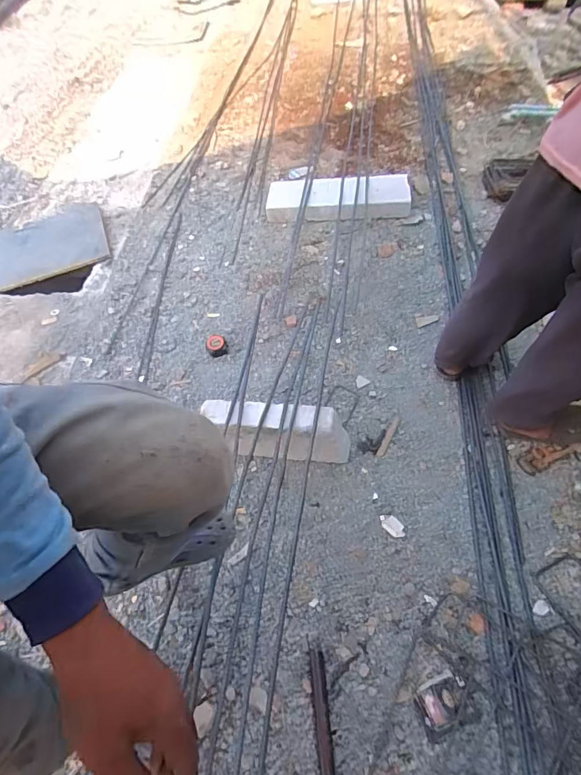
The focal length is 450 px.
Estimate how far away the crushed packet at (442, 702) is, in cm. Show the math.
Edge pixels: (438, 675), (438, 741)
Actual size ≈ 13.2 cm
Size in the image = 741 − 675 = 66 px
Distance = focal length × actual size ÷ size in the image = 450 × 13.2 ÷ 66 = 90.0 cm
